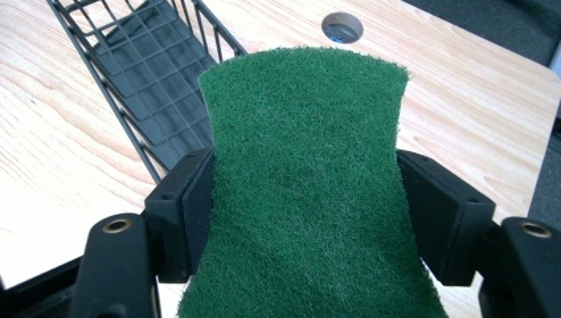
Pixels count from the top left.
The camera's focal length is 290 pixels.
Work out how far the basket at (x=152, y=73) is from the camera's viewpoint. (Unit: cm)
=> 24.7 centimeters
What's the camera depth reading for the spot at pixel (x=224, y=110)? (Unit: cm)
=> 9.4 centimeters
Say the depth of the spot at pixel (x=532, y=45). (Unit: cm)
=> 119.4 centimeters
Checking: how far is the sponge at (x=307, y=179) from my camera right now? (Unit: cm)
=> 8.5 centimeters
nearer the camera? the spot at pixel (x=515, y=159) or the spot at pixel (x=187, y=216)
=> the spot at pixel (x=187, y=216)
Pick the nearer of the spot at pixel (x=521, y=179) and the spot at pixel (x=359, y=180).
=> the spot at pixel (x=359, y=180)
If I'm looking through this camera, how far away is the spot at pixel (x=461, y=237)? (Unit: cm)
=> 7.0 centimeters
